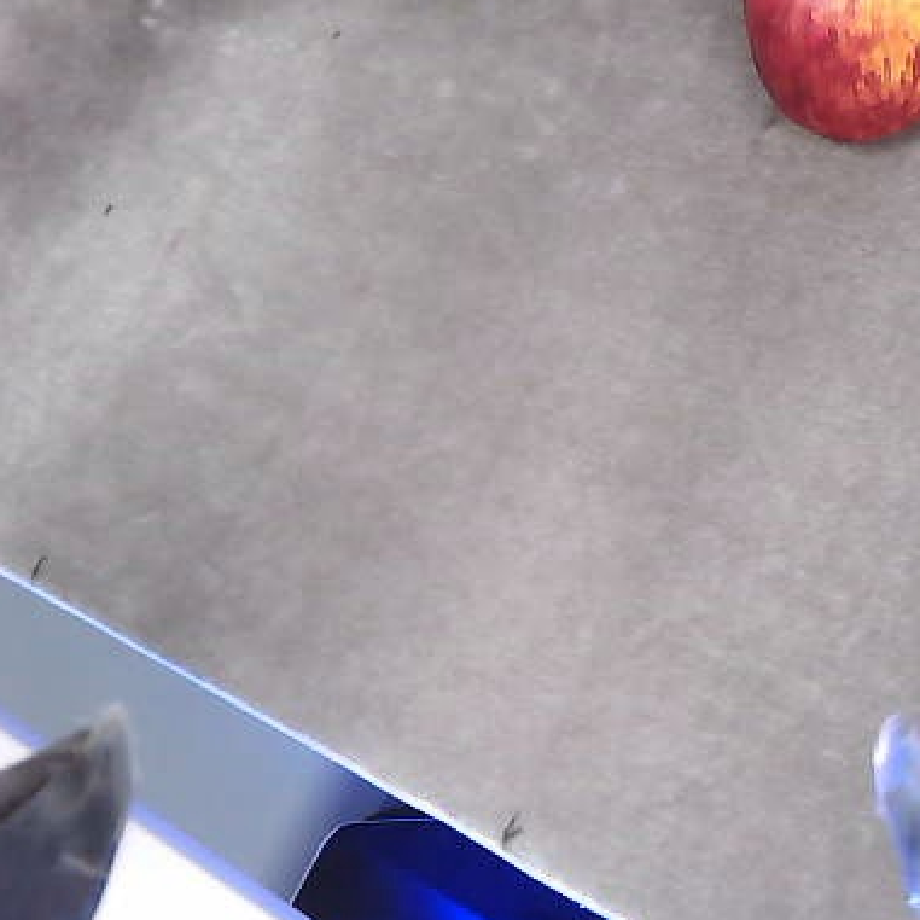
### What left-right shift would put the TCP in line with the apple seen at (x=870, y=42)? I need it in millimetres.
Close to 101 millimetres to the right.

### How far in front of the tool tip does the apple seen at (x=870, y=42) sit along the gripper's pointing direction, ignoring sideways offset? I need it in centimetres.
22.2 centimetres or so.

